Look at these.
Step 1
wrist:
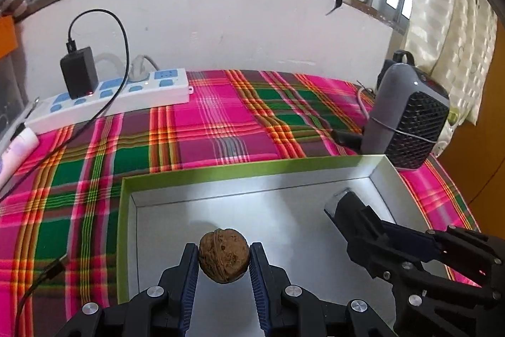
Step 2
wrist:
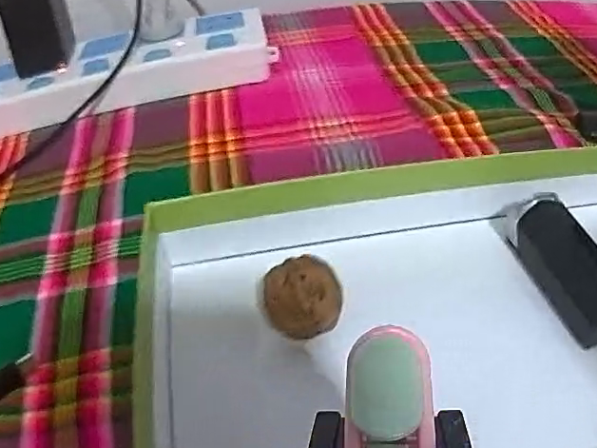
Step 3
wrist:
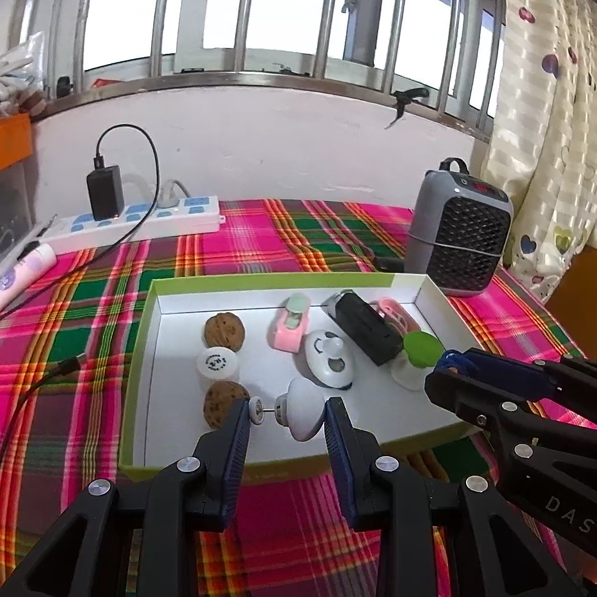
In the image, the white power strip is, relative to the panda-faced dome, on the left.
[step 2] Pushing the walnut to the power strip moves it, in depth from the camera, farther
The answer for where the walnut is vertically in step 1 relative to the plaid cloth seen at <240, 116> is down.
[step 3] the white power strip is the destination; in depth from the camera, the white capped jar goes farther
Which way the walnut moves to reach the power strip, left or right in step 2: left.
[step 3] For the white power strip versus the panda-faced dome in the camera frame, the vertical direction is up.
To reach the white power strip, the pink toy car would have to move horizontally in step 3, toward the left.
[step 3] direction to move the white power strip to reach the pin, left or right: right
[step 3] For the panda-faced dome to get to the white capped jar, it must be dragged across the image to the left.
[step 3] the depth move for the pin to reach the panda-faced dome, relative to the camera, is farther
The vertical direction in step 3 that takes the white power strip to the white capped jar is down.
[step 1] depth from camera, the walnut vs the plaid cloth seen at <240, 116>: closer
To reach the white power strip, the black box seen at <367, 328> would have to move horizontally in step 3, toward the left.
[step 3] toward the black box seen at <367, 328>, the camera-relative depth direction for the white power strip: closer
